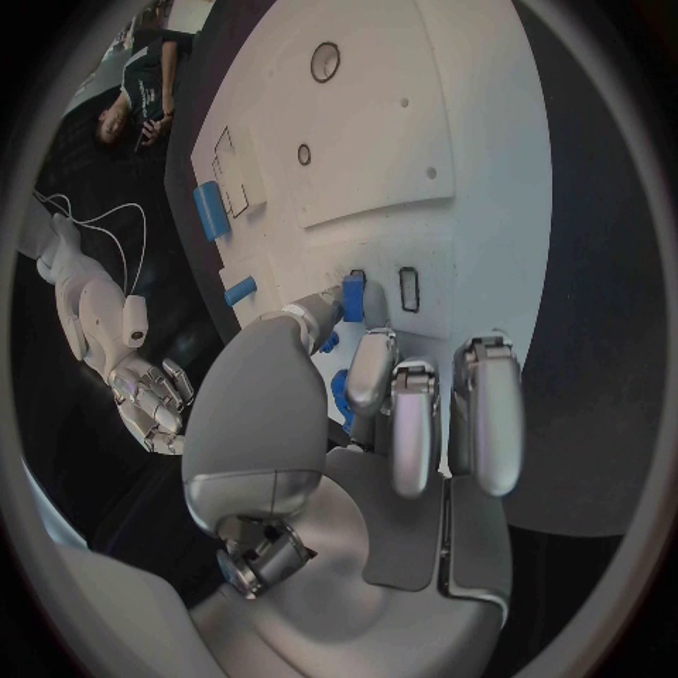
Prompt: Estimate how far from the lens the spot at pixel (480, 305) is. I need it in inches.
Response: About 4 inches.

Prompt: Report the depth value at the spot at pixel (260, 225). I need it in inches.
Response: Somewhere near 7 inches.

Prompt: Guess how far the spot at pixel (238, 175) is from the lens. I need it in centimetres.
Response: Approximately 14 centimetres.

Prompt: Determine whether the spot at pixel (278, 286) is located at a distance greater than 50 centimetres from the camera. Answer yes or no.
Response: No

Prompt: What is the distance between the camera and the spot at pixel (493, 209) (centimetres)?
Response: Maybe 7 centimetres.

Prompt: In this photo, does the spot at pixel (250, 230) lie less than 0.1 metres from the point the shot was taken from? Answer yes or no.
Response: No

